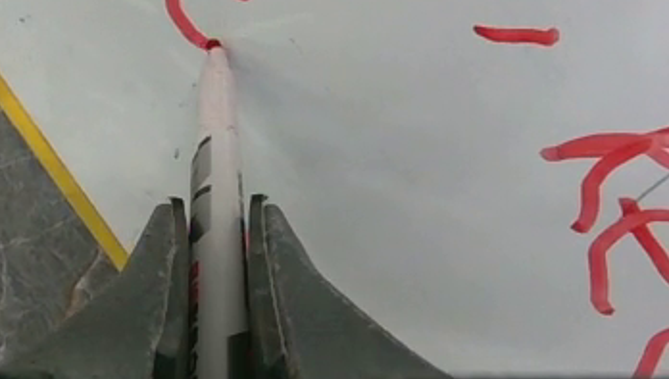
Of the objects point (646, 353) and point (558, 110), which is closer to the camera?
point (558, 110)

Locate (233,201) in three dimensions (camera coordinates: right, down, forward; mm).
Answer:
(-18, 2, 143)

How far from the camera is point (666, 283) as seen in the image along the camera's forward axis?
0.191m

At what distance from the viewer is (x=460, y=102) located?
0.582 ft

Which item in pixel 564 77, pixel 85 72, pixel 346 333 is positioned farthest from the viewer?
pixel 85 72

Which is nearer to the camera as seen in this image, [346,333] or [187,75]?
[346,333]

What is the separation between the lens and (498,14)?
0.543ft

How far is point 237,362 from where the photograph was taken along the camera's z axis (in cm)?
10.7

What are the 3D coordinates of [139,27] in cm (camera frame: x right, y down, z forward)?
(-4.5, -3.7, 18.5)

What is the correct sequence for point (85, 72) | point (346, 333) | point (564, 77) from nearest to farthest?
point (346, 333)
point (564, 77)
point (85, 72)

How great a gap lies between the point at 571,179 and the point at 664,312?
0.129 ft

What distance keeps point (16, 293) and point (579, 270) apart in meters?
0.157

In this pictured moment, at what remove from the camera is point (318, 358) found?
8.3cm

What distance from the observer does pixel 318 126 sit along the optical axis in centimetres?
18.8

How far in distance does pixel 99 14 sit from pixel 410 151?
77 mm

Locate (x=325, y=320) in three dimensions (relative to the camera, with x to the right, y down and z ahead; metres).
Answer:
(-0.001, 0.014, 0.094)

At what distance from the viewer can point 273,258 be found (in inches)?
4.49

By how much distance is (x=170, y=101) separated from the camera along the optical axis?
19.3cm

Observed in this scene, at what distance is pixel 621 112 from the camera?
0.171m

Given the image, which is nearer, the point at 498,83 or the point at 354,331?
the point at 354,331

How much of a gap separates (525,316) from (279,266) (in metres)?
0.108

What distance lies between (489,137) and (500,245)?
28mm

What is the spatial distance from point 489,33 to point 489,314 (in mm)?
72
